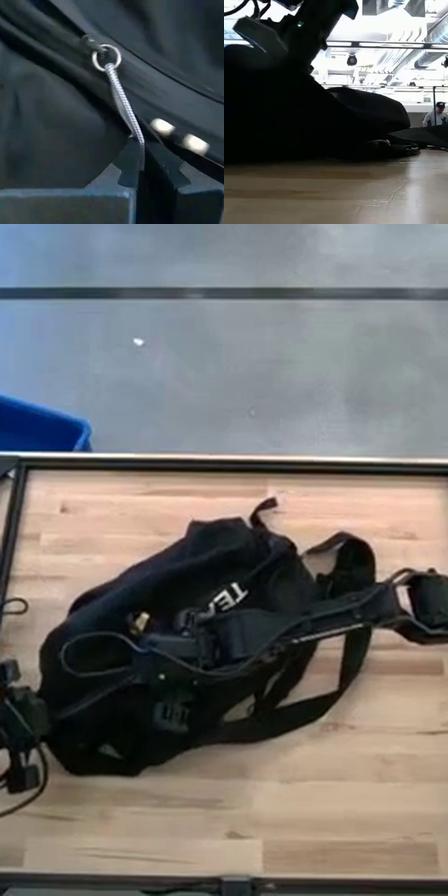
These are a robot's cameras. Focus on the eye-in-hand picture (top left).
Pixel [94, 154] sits fourteen centimetres from the camera.
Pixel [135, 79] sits thirteen centimetres from the camera.
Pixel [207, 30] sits fourteen centimetres from the camera.
